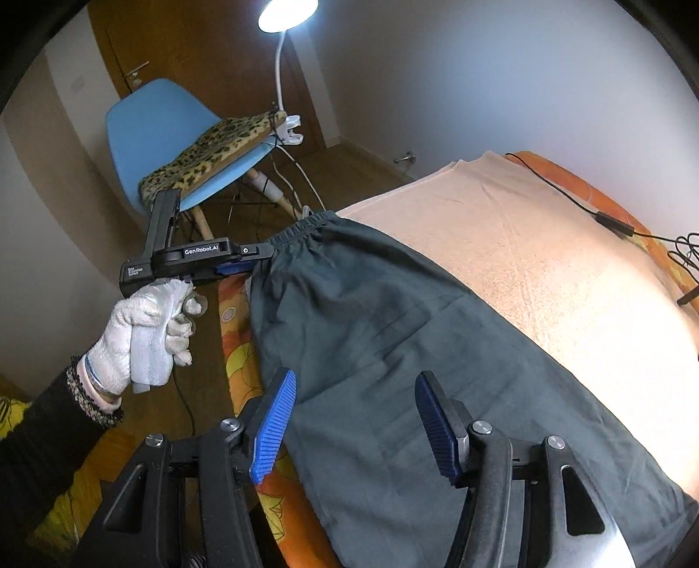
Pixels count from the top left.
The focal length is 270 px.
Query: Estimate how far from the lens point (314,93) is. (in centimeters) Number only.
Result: 124.8
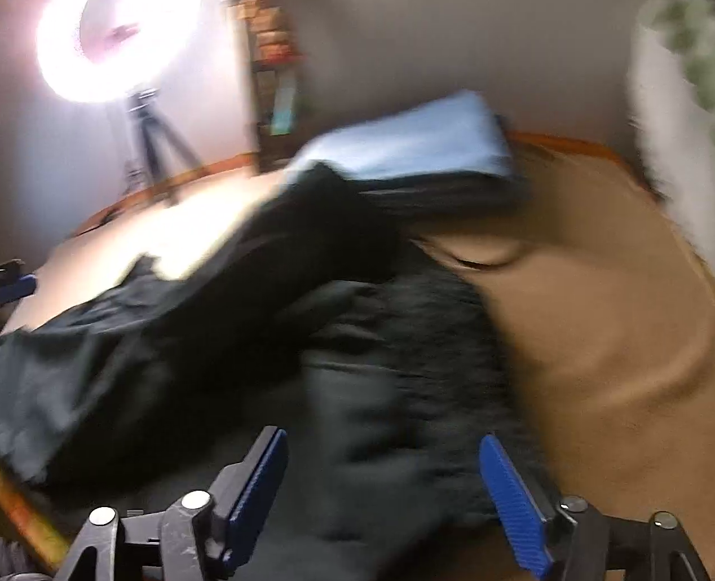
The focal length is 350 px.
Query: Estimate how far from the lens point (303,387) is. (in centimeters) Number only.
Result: 20.2
